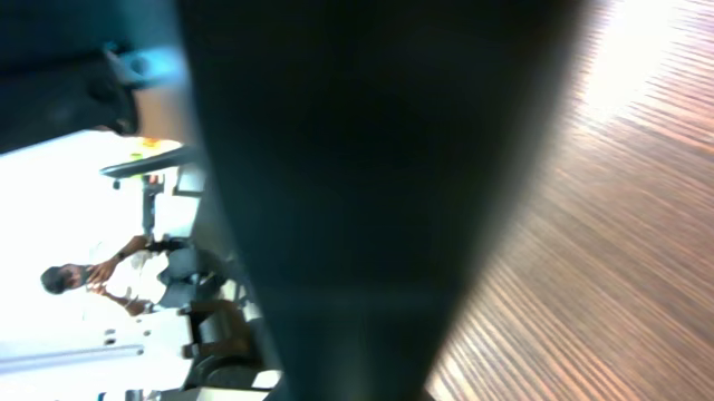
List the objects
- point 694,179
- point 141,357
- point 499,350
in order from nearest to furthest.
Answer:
point 694,179
point 499,350
point 141,357

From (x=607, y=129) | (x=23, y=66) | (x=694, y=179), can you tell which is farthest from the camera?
(x=607, y=129)

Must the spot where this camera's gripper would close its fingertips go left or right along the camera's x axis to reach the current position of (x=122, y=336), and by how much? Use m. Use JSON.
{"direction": "left", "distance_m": 0.217}

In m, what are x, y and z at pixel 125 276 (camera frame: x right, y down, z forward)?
(-1.549, 0.527, 2.437)

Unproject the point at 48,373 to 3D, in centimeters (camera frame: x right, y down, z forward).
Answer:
(-25.5, 14.6, 30.0)

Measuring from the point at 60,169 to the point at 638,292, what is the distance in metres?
2.949

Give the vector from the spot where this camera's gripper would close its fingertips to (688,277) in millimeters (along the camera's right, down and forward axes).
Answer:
(176, 6, 93)

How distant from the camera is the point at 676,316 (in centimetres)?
19.1

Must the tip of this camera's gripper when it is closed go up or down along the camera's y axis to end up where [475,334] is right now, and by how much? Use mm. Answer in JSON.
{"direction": "down", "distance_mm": 73}

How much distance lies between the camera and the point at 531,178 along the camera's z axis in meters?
0.260

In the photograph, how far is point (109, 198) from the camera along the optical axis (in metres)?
2.509

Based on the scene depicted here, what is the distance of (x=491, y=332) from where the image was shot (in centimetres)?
27.6

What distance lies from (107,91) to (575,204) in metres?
0.256

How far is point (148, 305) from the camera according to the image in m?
2.438

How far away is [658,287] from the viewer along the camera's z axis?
197 mm

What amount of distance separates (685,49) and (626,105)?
1.42 inches

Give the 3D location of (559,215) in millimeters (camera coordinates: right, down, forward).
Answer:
(139, 11, 242)

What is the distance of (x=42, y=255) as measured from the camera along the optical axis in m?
2.570

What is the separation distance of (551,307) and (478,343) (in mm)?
69

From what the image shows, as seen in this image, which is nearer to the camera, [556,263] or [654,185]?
[654,185]

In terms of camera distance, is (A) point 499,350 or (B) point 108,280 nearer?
(A) point 499,350

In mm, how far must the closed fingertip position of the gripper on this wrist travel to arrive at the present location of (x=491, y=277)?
215

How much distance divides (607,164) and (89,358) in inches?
17.02

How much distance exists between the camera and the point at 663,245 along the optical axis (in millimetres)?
197

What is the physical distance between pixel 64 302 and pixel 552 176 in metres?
3.609

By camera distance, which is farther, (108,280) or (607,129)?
(108,280)

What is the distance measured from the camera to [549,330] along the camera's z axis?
0.241 meters
